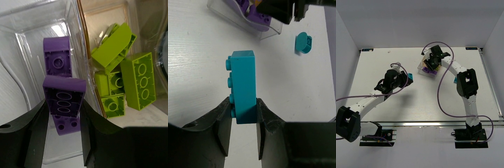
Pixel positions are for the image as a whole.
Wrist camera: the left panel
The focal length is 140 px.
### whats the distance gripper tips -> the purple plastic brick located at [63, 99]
31 millimeters.

